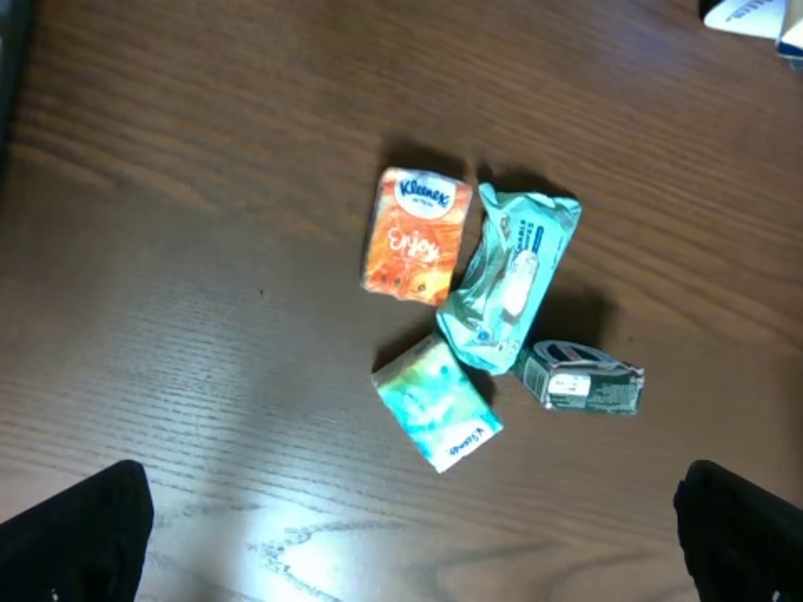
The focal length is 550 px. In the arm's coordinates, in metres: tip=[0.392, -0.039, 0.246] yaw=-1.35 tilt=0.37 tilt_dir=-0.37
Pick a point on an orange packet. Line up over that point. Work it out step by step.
Orange packet: pixel (422, 201)
Where the gripper would land: (320, 294)
Offset right in the picture ≈ 0.056 m
Offset up in the picture ≈ 0.058 m
Picture right, in the arm's axes = (cos(yaw), sin(yaw)) = (cos(-1.35), sin(-1.35)) = (0.219, -0.976)
Picture up, in the arm's axes = (-sin(yaw), cos(yaw)) = (0.976, 0.219)
Move = offset right × picture right + offset up × picture up = 0.056 × (0.219, -0.976) + 0.058 × (0.976, 0.219) = (0.069, -0.042) m
Goal = tip + move = (0.392, -0.039) + (0.069, -0.042) = (0.461, -0.081) m
Distance to move = √(0.069² + (-0.042)²) = 0.081 m
Lined up to begin with (within 0.02 m)? 0.081 ≥ 0.02, so no
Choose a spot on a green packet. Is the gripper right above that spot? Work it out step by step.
Green packet: pixel (577, 378)
Where the gripper would land: (320, 294)
Offset right in the picture ≈ 0.143 m
Offset up in the picture ≈ -0.042 m
Picture right, in the arm's axes = (cos(yaw), sin(yaw)) = (cos(-1.35), sin(-1.35)) = (0.219, -0.976)
Picture up, in the arm's axes = (-sin(yaw), cos(yaw)) = (0.976, 0.219)
Move = offset right × picture right + offset up × picture up = 0.143 × (0.219, -0.976) + (-0.042) × (0.976, 0.219) = (-0.010, -0.149) m
Goal = tip + move = (0.392, -0.039) + (-0.010, -0.149) = (0.382, -0.188) m
Distance to move = √((-0.010)² + (-0.149)²) = 0.149 m
Lined up (within 0.02 m)? 0.149 ≥ 0.02, so no
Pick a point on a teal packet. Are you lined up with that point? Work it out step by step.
Teal packet: pixel (489, 310)
Where the gripper would land: (320, 294)
Offset right in the picture ≈ 0.098 m
Offset up in the picture ≈ -0.006 m
Picture right, in the arm's axes = (cos(yaw), sin(yaw)) = (cos(-1.35), sin(-1.35)) = (0.219, -0.976)
Picture up, in the arm's axes = (-sin(yaw), cos(yaw)) = (0.976, 0.219)
Move = offset right × picture right + offset up × picture up = 0.098 × (0.219, -0.976) + (-0.006) × (0.976, 0.219) = (0.016, -0.097) m
Goal = tip + move = (0.392, -0.039) + (0.016, -0.097) = (0.408, -0.136) m
Distance to move = √(0.016² + (-0.097)²) = 0.098 m
Lined up (within 0.02 m)? 0.098 ≥ 0.02, so no
